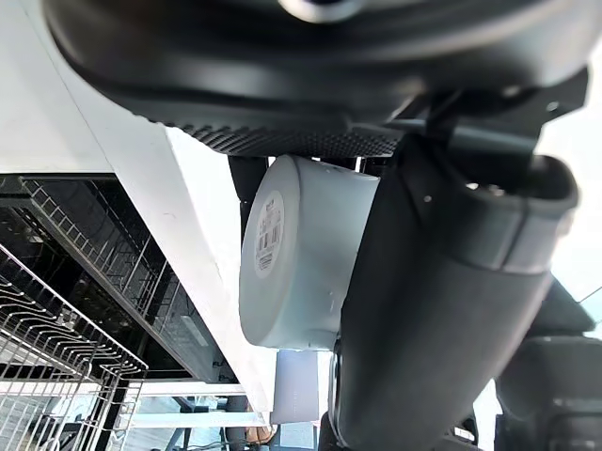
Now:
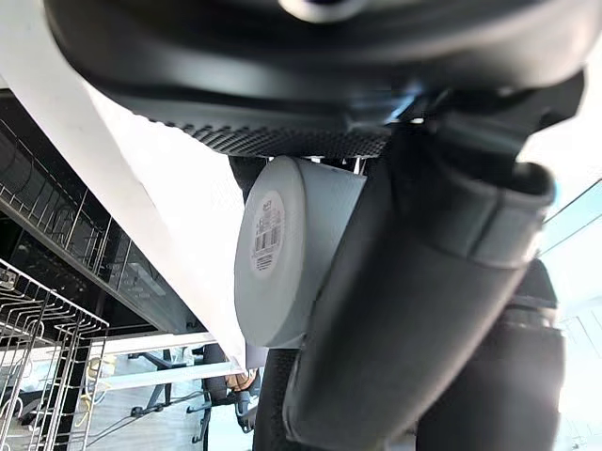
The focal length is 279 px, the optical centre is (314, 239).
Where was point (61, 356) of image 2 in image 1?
[100, 396]
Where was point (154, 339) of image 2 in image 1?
[187, 385]
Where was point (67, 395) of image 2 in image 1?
[99, 437]
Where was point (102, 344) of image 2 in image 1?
[138, 386]
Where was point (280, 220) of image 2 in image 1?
moved
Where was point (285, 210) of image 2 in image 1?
moved
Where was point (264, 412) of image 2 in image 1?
out of view
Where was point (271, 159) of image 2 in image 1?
on the gripper
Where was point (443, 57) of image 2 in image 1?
on the gripper
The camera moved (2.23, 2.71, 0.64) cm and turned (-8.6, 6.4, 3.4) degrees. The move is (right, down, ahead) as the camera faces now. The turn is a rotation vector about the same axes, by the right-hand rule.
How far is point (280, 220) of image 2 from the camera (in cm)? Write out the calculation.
In image 1: it moved, so can't triangulate
Estimated depth ≈ 8.0 cm
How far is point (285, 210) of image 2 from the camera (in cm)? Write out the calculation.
In image 1: it moved, so can't triangulate
Estimated depth ≈ 7.9 cm
